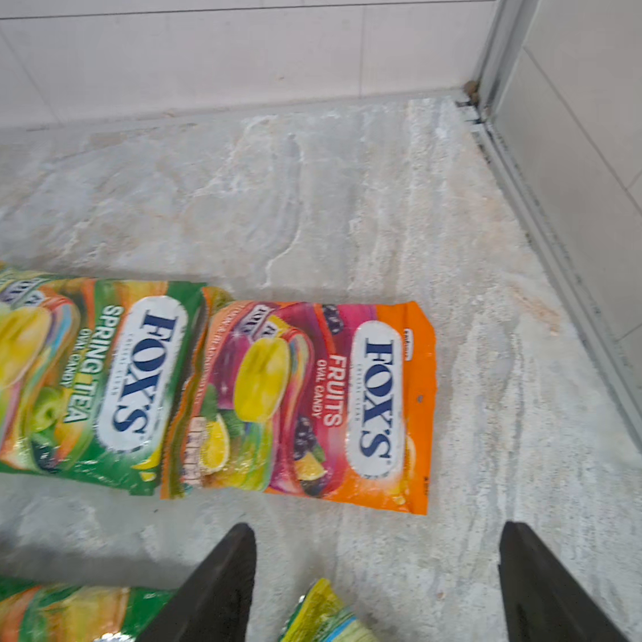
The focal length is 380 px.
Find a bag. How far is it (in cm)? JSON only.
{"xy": [48, 374], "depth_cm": 22.9}
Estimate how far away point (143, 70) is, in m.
0.365
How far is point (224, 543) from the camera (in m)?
0.085
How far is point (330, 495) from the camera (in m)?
0.227
